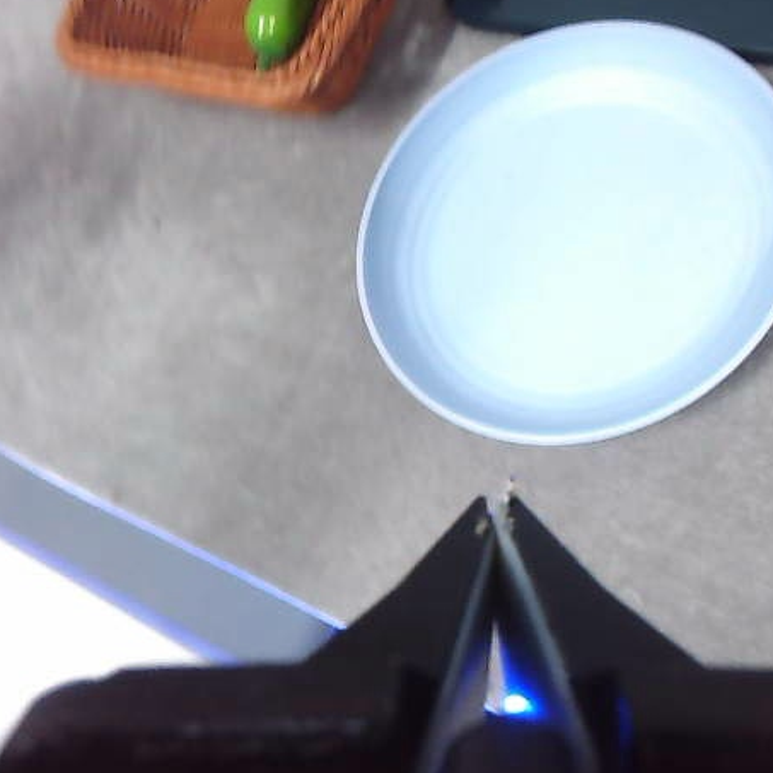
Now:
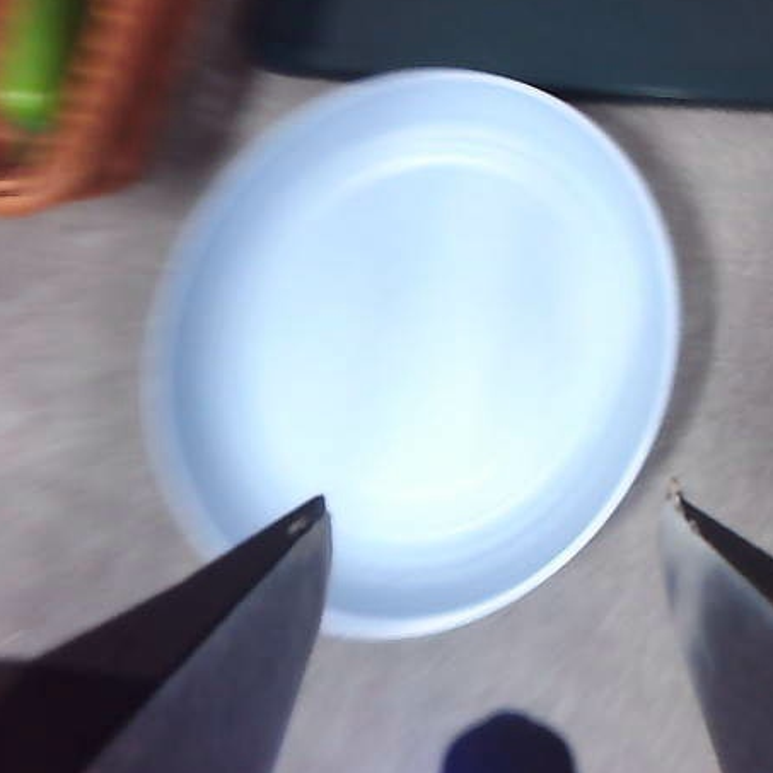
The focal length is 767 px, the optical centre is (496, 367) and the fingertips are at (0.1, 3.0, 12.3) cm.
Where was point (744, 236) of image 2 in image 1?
out of view
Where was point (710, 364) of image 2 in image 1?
out of view
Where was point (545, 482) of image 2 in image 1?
[677, 351]
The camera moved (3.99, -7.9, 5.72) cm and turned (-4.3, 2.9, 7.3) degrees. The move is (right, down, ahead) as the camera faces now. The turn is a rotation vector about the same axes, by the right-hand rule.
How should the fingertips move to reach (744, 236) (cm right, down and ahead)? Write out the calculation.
Match in image 1: out of view, so can't triangulate
Depth ≈ 26.3 cm
Right of the camera = (x - centre x) · depth / focal length = (744 - 496) · 26.3 / 767 = 8.5 cm
Down from the camera = (y - centre y) · depth / focal length = (236 - 367) · 26.3 / 767 = -4.5 cm
Offset = (right, down, depth) - fingertips = (8.5, -4.5, 26.3) - (0.1, 3.0, 12.3) = (8.4, -7.5, 14.0) cm
Between the fingers? no
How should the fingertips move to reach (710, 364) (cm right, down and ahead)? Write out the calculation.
Match in image 1: out of view, so can't triangulate
Depth ≈ 25.9 cm
Right of the camera = (x - centre x) · depth / focal length = (710 - 496) · 25.9 / 767 = 7.2 cm
Down from the camera = (y - centre y) · depth / focal length = (364 - 367) · 25.9 / 767 = -0.1 cm
Offset = (right, down, depth) - fingertips = (7.2, -0.1, 25.9) - (0.1, 3.0, 12.3) = (7.1, -3.1, 13.6) cm
Between the fingers? no
